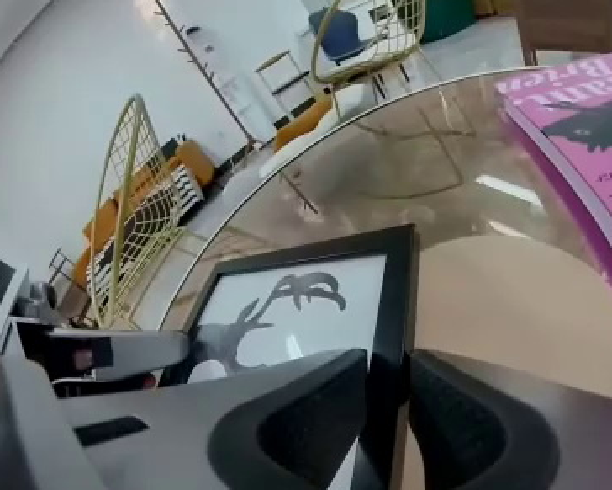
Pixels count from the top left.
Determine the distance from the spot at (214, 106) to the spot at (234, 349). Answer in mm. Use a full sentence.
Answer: The straight-line distance between the spot at (214, 106) and the spot at (234, 349) is 3122 mm.
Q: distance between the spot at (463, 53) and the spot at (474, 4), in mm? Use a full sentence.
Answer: A string stretched from the spot at (463, 53) to the spot at (474, 4) would measure 1897 mm.
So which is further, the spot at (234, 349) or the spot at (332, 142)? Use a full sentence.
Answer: Between the spot at (332, 142) and the spot at (234, 349), the one that lies farther from the camera is the spot at (332, 142).
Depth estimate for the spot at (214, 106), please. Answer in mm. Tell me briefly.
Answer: The spot at (214, 106) sits 2663 mm from the camera.
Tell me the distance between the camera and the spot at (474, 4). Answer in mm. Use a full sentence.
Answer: Relative to the camera, the spot at (474, 4) sits at a depth of 2104 mm.
